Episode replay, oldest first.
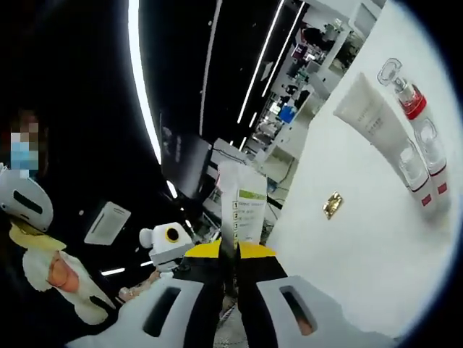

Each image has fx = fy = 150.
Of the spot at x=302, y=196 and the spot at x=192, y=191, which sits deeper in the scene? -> the spot at x=192, y=191
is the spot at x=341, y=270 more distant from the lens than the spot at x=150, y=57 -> no
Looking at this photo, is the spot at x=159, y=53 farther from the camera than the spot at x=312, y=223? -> yes
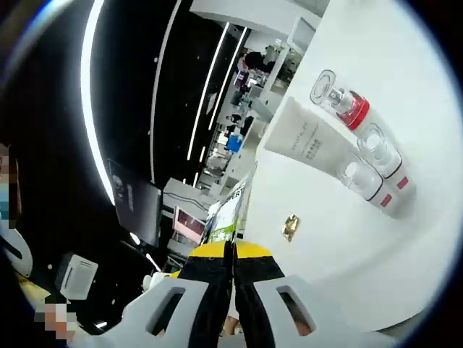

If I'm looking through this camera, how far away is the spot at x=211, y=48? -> 133.2 inches
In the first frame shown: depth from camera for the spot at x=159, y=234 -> 8.7 inches
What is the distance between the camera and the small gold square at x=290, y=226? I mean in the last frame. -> 14.4 inches
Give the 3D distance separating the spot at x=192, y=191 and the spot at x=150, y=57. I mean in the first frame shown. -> 80.6 inches
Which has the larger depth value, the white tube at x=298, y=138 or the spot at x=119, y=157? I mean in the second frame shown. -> the spot at x=119, y=157
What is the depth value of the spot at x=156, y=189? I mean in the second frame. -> 24.8 inches
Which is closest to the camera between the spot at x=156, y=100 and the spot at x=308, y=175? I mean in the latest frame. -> the spot at x=308, y=175
